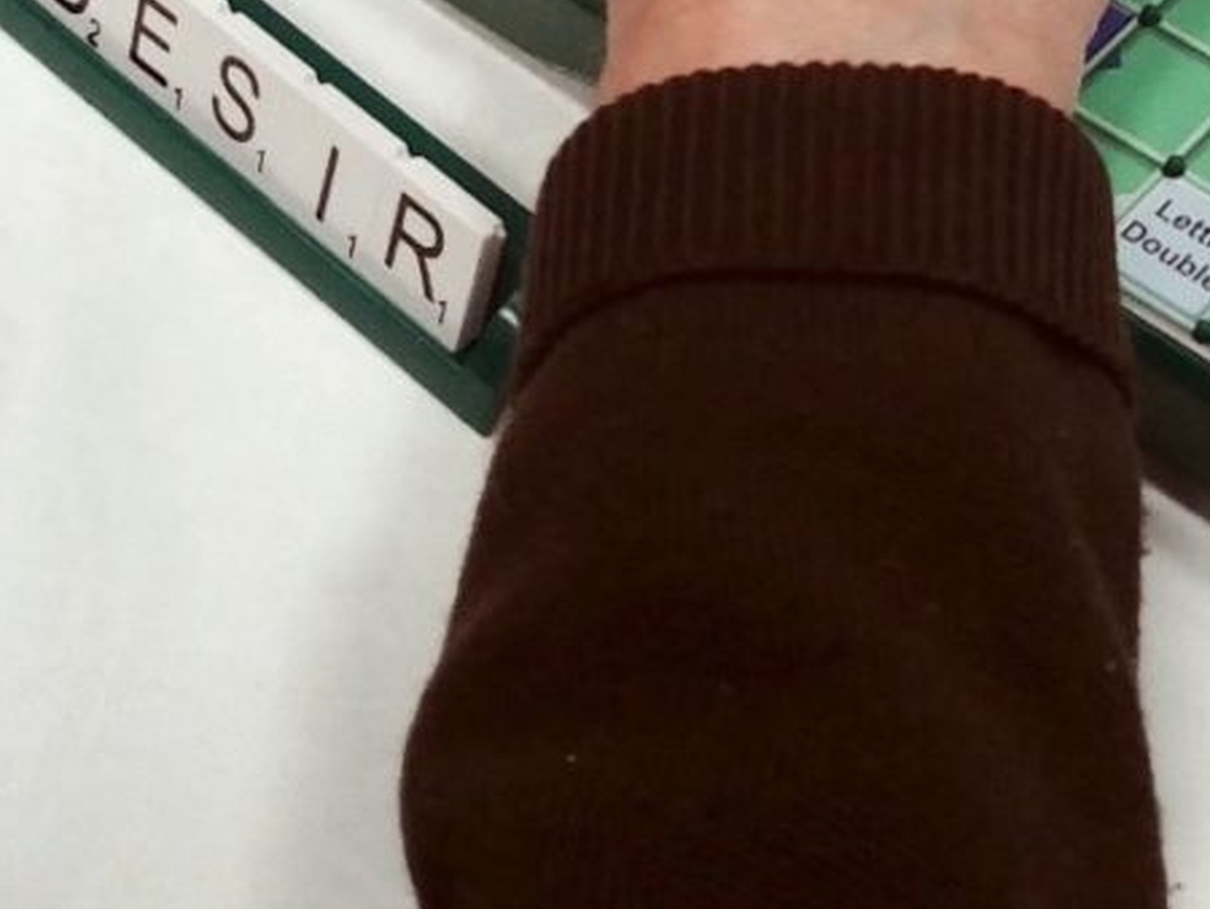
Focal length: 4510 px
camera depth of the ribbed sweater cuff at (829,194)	62.0 centimeters
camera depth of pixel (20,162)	74.9 centimeters
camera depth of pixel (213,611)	68.8 centimeters
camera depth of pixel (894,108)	63.2 centimeters
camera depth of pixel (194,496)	70.2 centimeters
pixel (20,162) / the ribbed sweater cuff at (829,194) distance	19.6 centimeters
